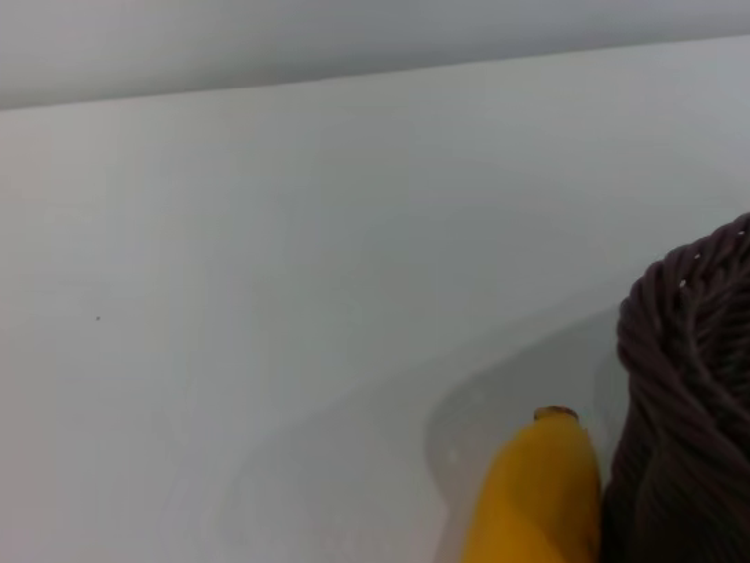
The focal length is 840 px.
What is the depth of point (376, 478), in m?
0.286
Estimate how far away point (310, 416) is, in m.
0.299
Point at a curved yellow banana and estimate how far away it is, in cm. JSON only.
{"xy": [527, 552], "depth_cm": 23.6}
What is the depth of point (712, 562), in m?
0.208
